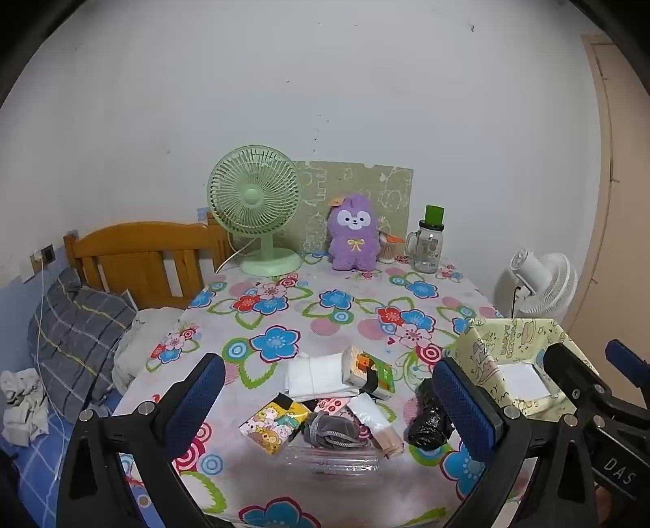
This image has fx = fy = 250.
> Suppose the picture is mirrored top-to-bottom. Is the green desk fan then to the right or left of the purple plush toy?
Left.
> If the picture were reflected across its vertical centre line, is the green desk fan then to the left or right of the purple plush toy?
Right.
